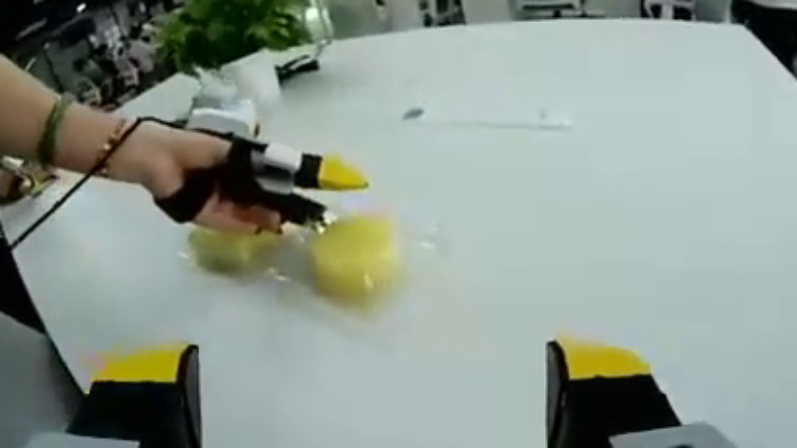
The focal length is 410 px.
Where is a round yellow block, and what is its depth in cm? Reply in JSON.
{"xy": [355, 254], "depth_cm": 34.8}
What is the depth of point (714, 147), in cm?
36.7
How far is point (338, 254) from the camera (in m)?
0.356
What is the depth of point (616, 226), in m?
0.329
